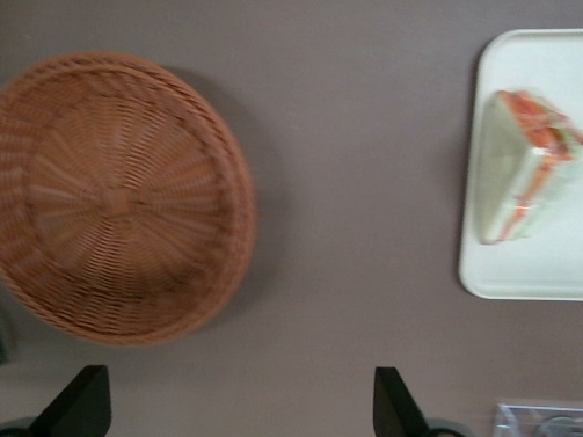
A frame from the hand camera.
What's the depth to the spot at pixel column 126, row 313, in centimetres? Round it. Leave out the unit. Answer: 48
What's the straight distance from the spot at pixel column 126, row 313 over to the spot at pixel column 441, row 379, in centimetres? Round it. Leave out the unit. Answer: 36
How far is the spot at pixel column 541, row 423 from the spot at pixel column 165, row 278, in centimetres? Round it. Leave out the unit. Answer: 46
What's the straight distance from the spot at pixel column 145, row 205 over to the spot at pixel column 327, row 182, in centimetres? Round it. Leave out the unit. Answer: 20
What depth would a depth sensor at the camera report for the spot at pixel column 165, row 278, in centimetres? Round it. Leave out the unit. Answer: 49
